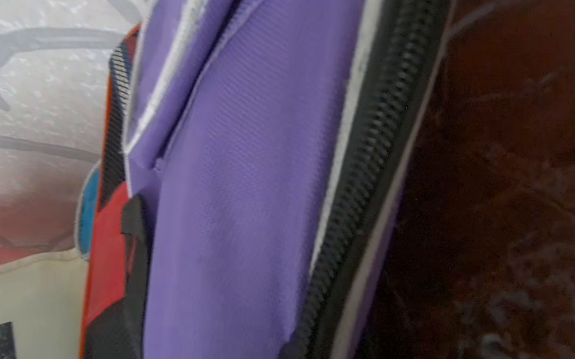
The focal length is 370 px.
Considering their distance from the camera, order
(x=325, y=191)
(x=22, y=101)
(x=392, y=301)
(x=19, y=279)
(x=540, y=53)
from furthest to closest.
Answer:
(x=22, y=101) > (x=19, y=279) > (x=392, y=301) > (x=540, y=53) > (x=325, y=191)

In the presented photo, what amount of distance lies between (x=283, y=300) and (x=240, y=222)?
0.078 feet

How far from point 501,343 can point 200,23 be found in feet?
0.43

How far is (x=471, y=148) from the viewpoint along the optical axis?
12.7 cm

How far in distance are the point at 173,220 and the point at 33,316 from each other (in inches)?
10.07

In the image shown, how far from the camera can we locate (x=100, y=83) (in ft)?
1.18

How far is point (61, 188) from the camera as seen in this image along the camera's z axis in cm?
52.4

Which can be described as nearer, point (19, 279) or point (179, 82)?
point (179, 82)

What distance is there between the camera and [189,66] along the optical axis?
0.13 metres

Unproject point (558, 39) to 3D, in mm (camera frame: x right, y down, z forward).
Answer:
(85, -41, 109)

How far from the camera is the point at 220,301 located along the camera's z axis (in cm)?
11.0

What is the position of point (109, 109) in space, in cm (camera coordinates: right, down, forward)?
(-11.7, -4.4, 25.4)

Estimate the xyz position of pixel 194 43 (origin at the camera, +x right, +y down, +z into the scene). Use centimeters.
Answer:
(-3.0, -4.2, 12.1)

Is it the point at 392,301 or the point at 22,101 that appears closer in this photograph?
the point at 392,301

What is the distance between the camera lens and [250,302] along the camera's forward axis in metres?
0.10

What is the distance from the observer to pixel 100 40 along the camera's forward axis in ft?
1.03

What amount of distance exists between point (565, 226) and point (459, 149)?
0.04 metres

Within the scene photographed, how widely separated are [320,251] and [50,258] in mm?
345

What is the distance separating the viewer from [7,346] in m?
0.29

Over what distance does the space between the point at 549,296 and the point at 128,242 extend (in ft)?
0.56

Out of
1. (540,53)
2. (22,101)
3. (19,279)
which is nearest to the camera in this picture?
(540,53)

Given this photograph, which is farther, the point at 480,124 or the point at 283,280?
the point at 480,124

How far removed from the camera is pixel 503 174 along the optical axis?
11.8 cm
